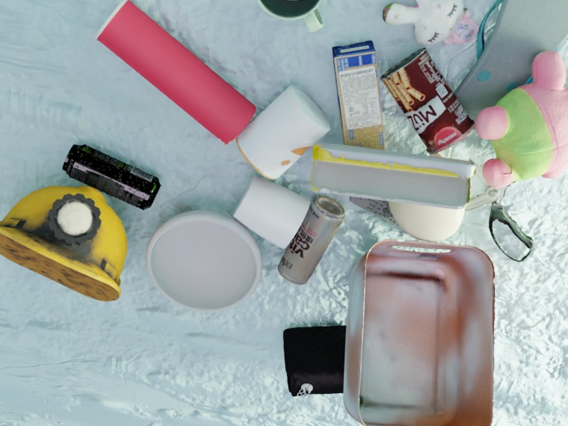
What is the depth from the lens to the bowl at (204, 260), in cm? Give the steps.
Opposite edges: (146, 261), (262, 261)
Real size across the line of sight ≈ 17.8 cm
Apparent size = 262 - 146 = 116 px
Focal length ≈ 690 px
Depth = focal length * real size / apparent size = 690 * 17.8 / 116 = 105.9 cm
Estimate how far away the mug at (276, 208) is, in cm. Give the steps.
Opposite edges: (243, 196), (299, 226)
Real size across the line of sight ≈ 9.5 cm
Apparent size = sqrt((299 - 243)^2 + (226 - 196)^2) = 64 px
Depth = focal length * real size / apparent size = 690 * 9.5 / 64 = 102.4 cm
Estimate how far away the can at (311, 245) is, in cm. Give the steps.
Opposite edges: (334, 199), (289, 281)
Real size across the line of sight ≈ 14.2 cm
Apparent size = sqrt((334 - 289)^2 + (281 - 199)^2) = 94 px
Depth = focal length * real size / apparent size = 690 * 14.2 / 94 = 104.2 cm
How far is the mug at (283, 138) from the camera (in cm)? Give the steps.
Opposite edges: (249, 164), (315, 102)
Real size across the line of sight ≈ 12.3 cm
Apparent size = sqrt((315 - 249)^2 + (164 - 102)^2) = 91 px
Depth = focal length * real size / apparent size = 690 * 12.3 / 91 = 93.3 cm
